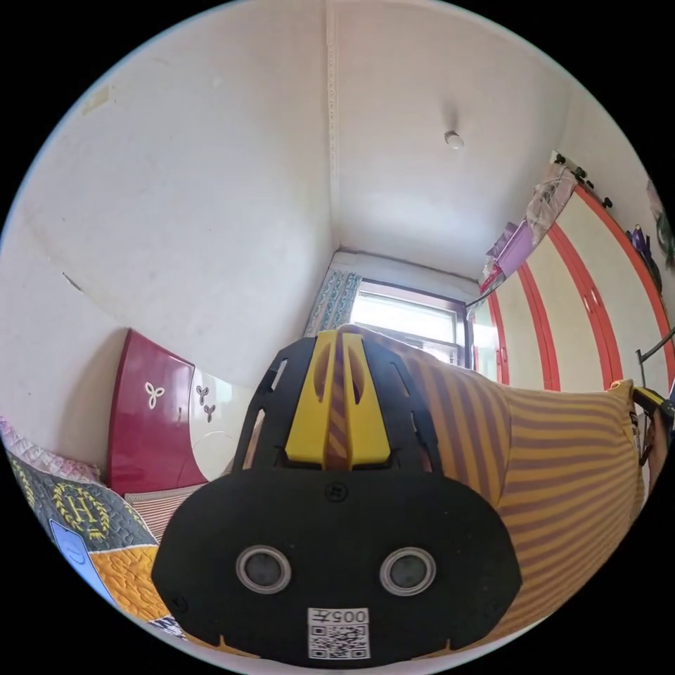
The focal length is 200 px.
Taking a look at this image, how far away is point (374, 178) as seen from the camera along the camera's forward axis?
212.4 centimetres

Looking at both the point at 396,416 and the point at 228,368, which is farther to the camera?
the point at 228,368

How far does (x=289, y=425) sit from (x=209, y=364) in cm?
127.0

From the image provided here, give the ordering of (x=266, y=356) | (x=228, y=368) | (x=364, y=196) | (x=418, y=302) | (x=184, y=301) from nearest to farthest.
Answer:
(x=184, y=301), (x=228, y=368), (x=266, y=356), (x=364, y=196), (x=418, y=302)

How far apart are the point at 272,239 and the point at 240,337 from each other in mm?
852

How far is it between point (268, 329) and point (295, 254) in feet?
2.846

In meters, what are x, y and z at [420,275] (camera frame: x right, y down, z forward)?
(1.465, -1.219, 3.385)

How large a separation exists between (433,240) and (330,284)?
189.5cm

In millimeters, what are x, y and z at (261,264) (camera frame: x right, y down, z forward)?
(-637, -616, 1443)

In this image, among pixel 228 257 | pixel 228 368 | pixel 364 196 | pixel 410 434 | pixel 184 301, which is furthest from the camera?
pixel 364 196

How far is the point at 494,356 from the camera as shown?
1.984m

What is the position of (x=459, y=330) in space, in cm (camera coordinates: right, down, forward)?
(212.1, -19.8, 317.7)

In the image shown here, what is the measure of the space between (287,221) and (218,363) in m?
1.393

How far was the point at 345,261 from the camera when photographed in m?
3.451

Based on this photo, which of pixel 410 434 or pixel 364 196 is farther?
pixel 364 196

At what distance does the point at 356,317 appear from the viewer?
335.0cm

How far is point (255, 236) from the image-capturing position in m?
1.258

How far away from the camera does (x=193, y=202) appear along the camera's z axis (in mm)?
654

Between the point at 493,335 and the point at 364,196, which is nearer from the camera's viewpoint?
the point at 493,335

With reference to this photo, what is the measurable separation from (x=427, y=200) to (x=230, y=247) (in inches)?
103.25

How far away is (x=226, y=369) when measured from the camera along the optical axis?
1.239 metres

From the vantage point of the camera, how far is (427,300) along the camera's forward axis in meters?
3.351

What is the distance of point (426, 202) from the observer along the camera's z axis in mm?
2236
